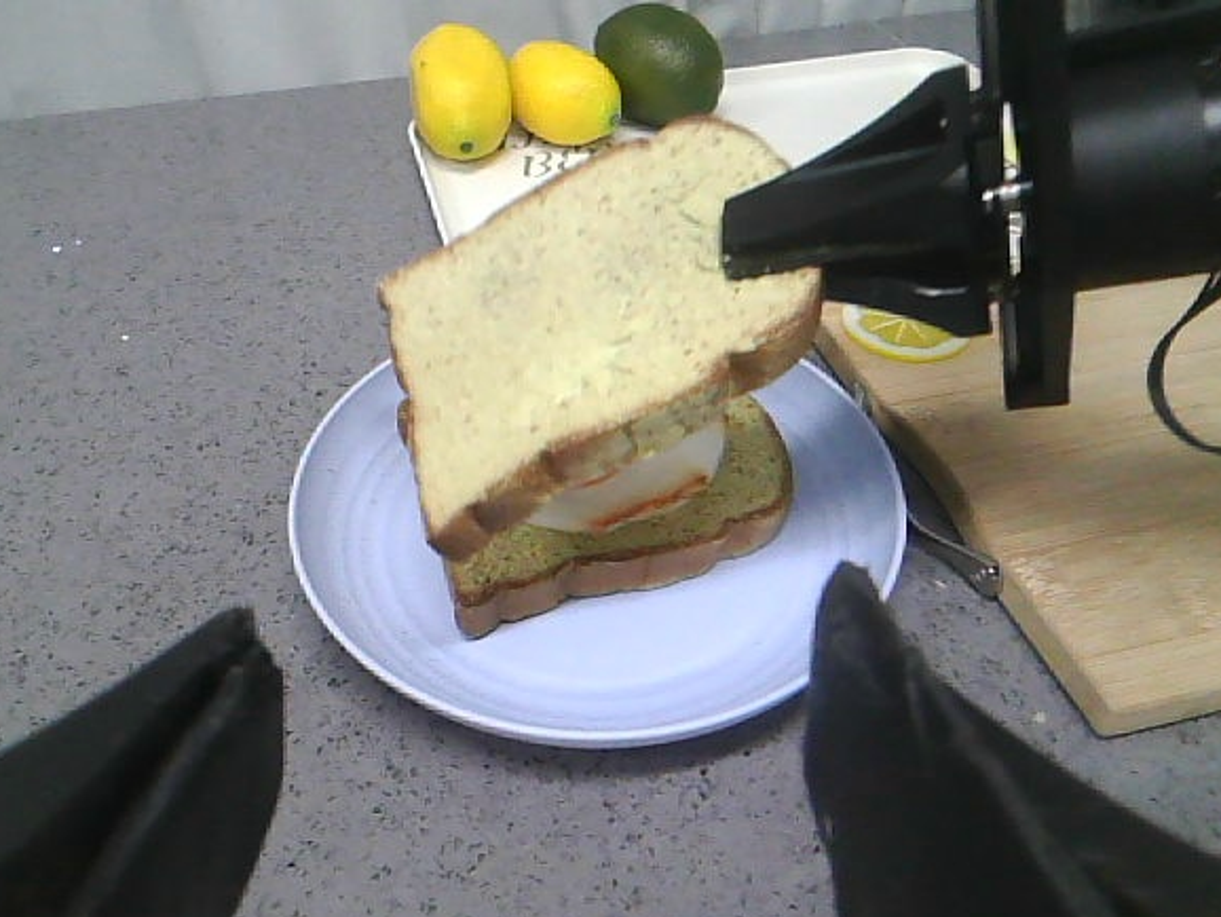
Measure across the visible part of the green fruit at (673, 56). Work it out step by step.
True span ~ 6.0 cm
Edges: (619, 81), (712, 40)
Apparent span = sqrt((712 - 619)**2 + (81 - 40)**2) = 102 px
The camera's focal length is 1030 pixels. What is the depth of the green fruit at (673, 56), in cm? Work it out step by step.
Depth = focal length * true span / apparent span = 1030 * 6.0 / 102 = 60.6 cm
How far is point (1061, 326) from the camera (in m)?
0.278
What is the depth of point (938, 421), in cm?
42.7
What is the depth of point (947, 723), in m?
0.087
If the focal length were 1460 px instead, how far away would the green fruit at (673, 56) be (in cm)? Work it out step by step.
Depth = focal length * true span / apparent span = 1460 * 6.0 / 102 = 85.9 cm
